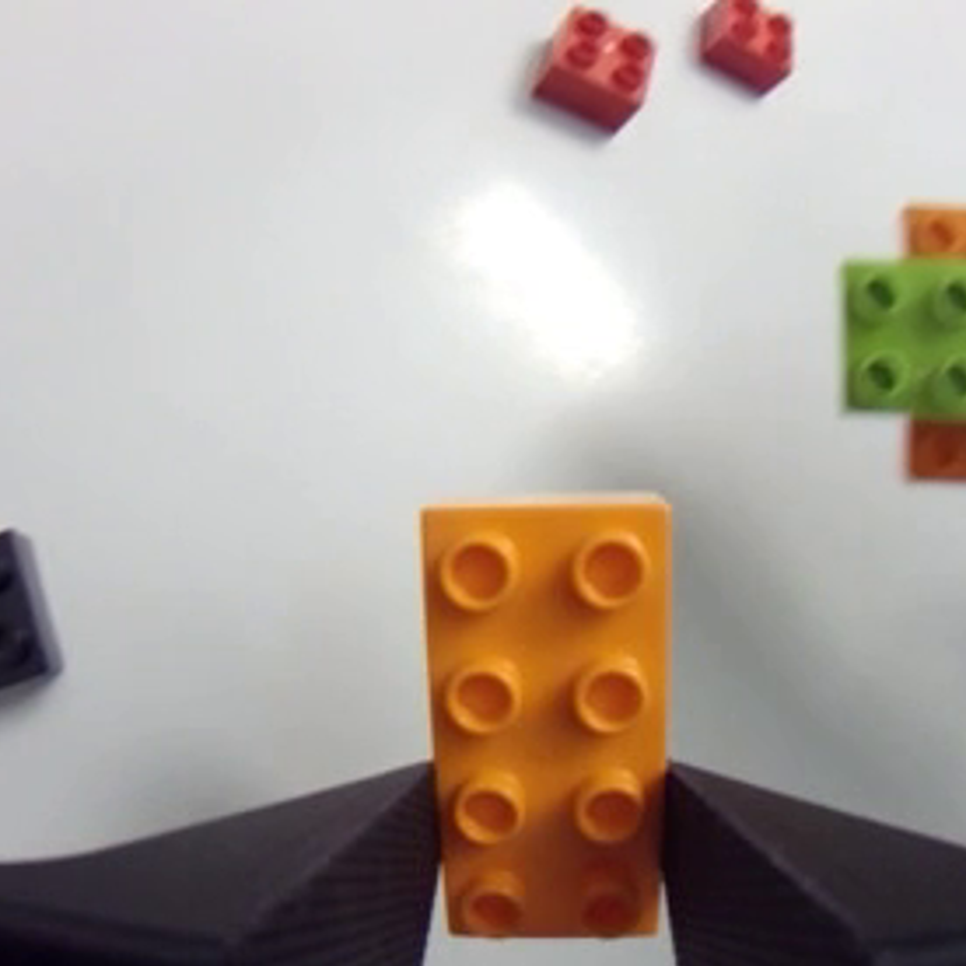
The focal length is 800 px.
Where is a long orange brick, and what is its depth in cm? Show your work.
Location: (551, 701)
Opposite edges: (428, 717), (666, 717)
Size in the image = 666 - 428 = 238 px
True size ~ 3.1 cm
Depth = focal length * true size / size in the image = 800 * 3.1 / 238 = 10.4 cm
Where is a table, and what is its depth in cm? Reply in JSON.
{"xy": [162, 316], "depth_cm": 17.3}
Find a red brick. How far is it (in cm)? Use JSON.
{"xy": [596, 64], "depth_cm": 20.9}
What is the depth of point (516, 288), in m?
0.212
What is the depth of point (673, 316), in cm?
23.4
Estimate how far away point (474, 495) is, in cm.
20.3
